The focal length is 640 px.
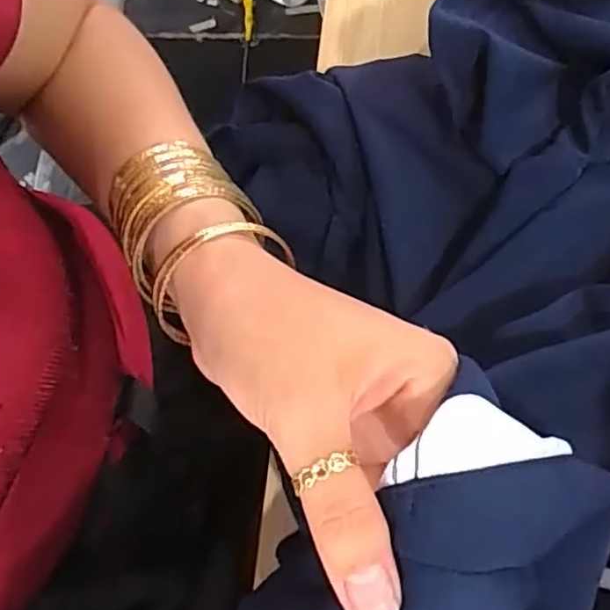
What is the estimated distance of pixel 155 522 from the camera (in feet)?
1.379

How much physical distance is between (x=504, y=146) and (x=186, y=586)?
35.0 cm

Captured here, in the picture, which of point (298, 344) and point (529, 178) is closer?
point (298, 344)

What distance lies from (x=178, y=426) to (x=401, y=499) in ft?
0.874

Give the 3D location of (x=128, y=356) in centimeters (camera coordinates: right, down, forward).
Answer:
(-10.3, 2.8, 39.8)

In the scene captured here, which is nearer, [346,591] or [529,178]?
[346,591]

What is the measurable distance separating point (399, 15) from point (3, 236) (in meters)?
0.376

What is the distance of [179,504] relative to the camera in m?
0.431

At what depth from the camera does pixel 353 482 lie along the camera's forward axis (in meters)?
0.169

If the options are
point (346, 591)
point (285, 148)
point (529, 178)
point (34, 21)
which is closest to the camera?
point (346, 591)

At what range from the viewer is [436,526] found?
0.539ft

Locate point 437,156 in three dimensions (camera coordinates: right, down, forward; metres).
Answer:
(0.076, -0.085, 0.351)

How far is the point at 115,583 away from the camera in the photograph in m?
0.411

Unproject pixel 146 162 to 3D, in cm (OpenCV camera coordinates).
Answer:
(-6.2, -5.9, 25.9)

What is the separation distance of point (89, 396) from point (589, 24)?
0.331 meters

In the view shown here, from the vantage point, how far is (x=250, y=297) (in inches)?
7.74

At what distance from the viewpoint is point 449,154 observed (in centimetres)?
35.0

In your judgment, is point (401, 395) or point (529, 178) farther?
point (529, 178)

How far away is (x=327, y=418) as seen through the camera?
0.173 metres

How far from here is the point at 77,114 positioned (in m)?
0.290

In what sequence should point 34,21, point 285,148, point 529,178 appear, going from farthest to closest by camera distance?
point 285,148 > point 529,178 > point 34,21

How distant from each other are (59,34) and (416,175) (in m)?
0.191

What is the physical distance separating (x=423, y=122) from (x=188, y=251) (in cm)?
19.2
